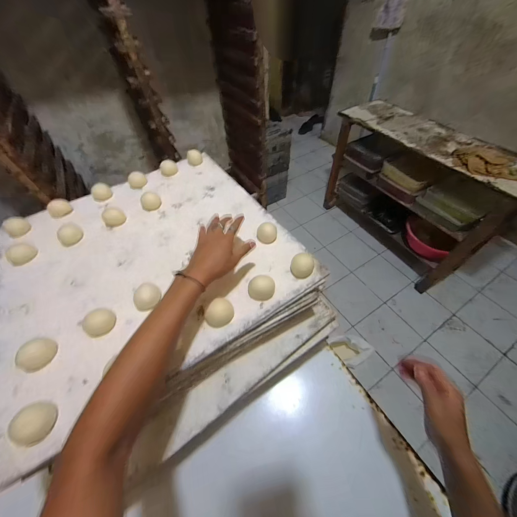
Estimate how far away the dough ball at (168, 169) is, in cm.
67.0
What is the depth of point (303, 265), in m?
0.428
